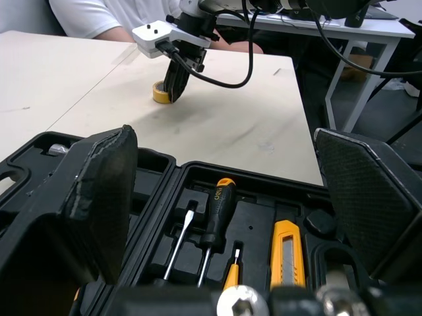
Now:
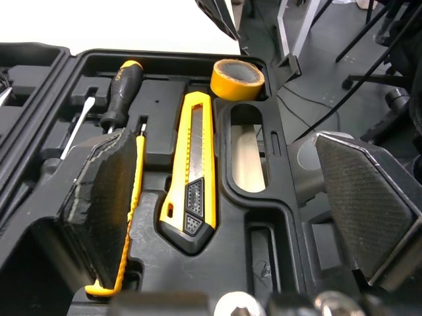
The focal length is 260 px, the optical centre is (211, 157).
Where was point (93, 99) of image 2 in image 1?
[192, 212]
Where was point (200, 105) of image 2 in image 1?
[290, 237]
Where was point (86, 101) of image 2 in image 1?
[186, 215]
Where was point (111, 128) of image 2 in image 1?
[209, 250]
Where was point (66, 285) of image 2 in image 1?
on the gripper
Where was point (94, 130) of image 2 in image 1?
[194, 250]
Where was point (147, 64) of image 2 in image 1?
[240, 183]
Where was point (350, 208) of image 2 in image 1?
on the gripper
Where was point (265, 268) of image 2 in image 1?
out of view
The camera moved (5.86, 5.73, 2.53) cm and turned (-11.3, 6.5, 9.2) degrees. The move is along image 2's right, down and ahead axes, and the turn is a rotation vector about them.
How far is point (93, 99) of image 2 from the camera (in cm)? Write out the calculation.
Match in image 1: (192, 212)
Lens distortion: small
Without the rotation = (192, 212) rotated by (11.3, -6.5, -9.2) degrees = (168, 165)
Disparity in x = 168 - 93 = 75 px
Pixels from centre = 168 - 211 = -43 px
Depth = (focal length * move right - pixels from centre * move ahead) / disparity = (260 * 5.86 - (-43) * 2.53) / 75 = (1523.6 - (-108.79)) / 75 = 1632.39 / 75 = 21.8 cm
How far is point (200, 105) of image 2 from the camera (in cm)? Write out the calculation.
Match in image 1: (290, 237)
Lens distortion: small
Without the rotation = (290, 237) rotated by (11.3, -6.5, -9.2) degrees = (264, 172)
Disparity in y = 172 - 105 = 67 px
Pixels from centre = 172 - 157 = 15 px
Depth = (focal length * move down - pixels from centre * move ahead) / disparity = (260 * 5.73 - 15 * 2.53) / 67 = (1489.8 - 37.95) / 67 = 1451.85 / 67 = 21.7 cm
